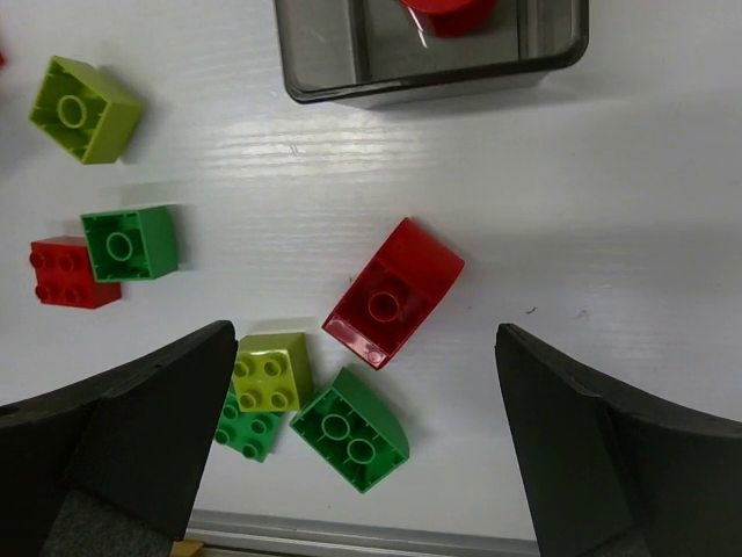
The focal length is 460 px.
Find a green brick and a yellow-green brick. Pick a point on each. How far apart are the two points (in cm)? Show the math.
Green brick: pixel (346, 424), depth ≈ 21.1 cm
Yellow-green brick: pixel (271, 376), depth ≈ 20.3 cm
Gap in the image plane ≈ 4.0 cm
Depth gap = 21.1 − 20.3 = 0.8 cm
Distance = √(gap in the image plane² + depth gap²) = √(4.0² + 0.8²) = 4.1 cm
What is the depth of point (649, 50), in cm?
16.2
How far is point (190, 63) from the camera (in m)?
0.198
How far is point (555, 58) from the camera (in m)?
0.112
